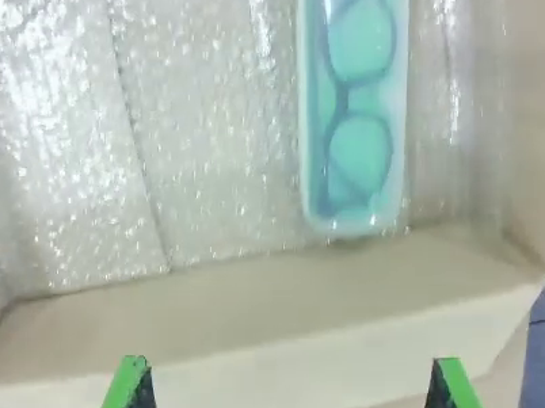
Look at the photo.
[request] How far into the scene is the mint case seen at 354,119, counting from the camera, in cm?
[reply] That's 26.9 cm.
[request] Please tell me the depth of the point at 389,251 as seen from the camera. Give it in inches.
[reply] It's roughly 11.7 in from the lens.
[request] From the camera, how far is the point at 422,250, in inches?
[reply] Close to 11.5 in.
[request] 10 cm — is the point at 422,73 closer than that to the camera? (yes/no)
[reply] No
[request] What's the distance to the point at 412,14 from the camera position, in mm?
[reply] Its depth is about 267 mm.
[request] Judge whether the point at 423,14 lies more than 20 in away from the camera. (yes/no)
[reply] No
